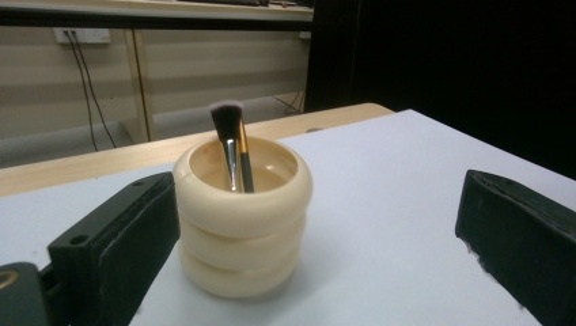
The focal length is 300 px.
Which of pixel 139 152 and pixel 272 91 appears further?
pixel 272 91

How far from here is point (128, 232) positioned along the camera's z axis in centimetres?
6.6

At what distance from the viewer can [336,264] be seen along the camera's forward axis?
10.54 inches

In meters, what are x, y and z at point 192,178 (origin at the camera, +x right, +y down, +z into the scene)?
(-0.061, 0.010, 0.188)

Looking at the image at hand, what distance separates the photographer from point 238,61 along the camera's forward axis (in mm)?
1586

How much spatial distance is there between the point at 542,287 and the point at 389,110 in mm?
662

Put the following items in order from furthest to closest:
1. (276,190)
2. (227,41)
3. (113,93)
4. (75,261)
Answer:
(227,41) > (113,93) > (276,190) > (75,261)

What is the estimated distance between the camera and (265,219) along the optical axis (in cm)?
18.3

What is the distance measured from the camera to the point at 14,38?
0.998m

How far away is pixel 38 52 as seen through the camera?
41.25 inches

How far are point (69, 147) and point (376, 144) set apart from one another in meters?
1.403

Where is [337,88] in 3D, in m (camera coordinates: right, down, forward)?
(0.253, -0.380, 1.512)

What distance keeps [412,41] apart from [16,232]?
1251 mm

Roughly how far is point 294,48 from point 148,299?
175.6cm

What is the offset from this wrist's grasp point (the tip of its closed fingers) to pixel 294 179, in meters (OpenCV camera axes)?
(-0.006, 0.004, 0.088)

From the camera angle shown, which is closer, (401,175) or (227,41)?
(401,175)

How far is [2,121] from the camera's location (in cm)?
107.5

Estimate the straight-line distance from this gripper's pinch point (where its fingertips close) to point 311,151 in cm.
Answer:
33.1

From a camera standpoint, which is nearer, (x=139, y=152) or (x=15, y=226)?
(x=15, y=226)

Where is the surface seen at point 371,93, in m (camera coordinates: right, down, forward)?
(0.394, -0.331, 1.393)

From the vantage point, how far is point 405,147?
49.1 cm

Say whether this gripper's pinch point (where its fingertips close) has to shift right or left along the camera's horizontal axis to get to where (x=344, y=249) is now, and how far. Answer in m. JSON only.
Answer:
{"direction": "right", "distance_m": 0.045}

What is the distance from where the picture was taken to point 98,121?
50.18 inches

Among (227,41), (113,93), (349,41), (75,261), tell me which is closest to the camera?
(75,261)

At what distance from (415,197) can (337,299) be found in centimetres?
19.1

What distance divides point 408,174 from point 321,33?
42.90 inches

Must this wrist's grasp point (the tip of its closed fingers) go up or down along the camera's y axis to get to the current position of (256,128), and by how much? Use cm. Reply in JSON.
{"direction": "up", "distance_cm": 7.0}
